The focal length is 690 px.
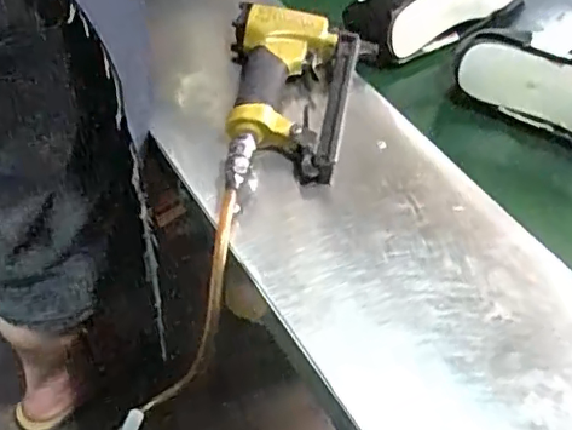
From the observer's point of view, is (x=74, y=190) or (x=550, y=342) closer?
(x=550, y=342)

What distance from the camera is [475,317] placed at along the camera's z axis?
1.708 feet

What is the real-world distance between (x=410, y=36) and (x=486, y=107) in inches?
4.56

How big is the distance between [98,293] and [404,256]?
1.556 feet

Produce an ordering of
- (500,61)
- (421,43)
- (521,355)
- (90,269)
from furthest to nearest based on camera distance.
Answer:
(90,269) > (421,43) > (500,61) > (521,355)

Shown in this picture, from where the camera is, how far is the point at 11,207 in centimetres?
78.2

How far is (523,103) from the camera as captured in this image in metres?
0.70

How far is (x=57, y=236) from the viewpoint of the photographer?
2.653 feet

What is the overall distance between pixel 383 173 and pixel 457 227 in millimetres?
83

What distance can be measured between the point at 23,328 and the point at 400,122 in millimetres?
572

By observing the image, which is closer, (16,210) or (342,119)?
(342,119)

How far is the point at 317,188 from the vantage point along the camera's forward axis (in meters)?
0.61

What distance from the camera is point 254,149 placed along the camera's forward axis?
23.40 inches

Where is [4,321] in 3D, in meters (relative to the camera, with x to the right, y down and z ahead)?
(-0.363, 0.137, 0.888)

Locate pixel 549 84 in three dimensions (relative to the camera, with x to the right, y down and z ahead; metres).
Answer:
(0.263, -0.130, 0.680)

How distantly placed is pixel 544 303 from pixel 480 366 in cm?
8.3

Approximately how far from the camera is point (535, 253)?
56.9 cm

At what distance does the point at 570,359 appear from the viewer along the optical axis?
506 mm

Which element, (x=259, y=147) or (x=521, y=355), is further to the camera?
(x=259, y=147)

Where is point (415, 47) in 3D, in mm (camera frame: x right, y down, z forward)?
(146, -188, 763)

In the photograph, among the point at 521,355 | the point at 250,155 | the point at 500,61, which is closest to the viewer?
the point at 521,355

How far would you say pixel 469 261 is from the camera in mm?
554

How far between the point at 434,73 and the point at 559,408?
0.43m
